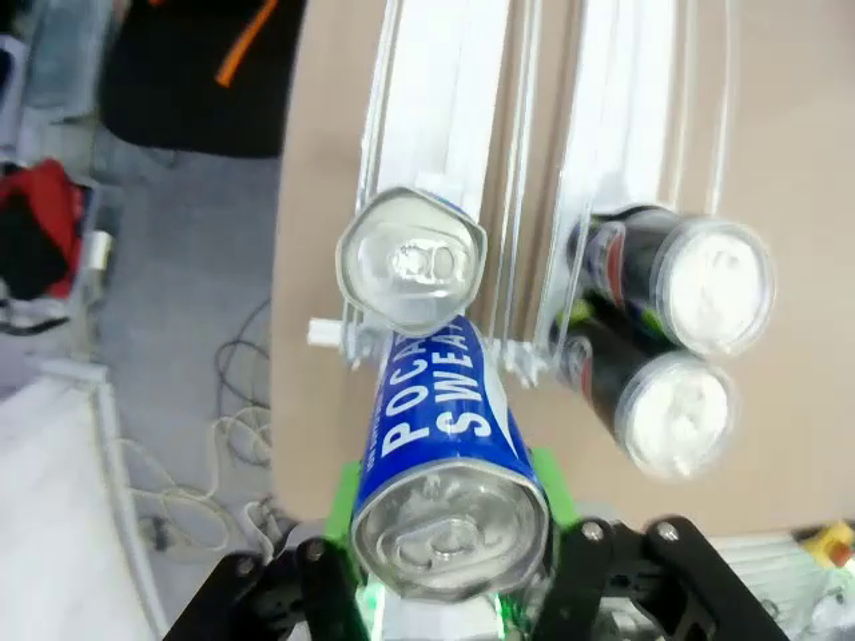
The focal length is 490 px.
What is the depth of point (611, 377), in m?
0.207
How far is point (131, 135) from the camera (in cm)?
74.2
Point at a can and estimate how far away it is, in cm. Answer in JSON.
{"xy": [449, 526], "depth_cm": 10.7}
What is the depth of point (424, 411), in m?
0.131
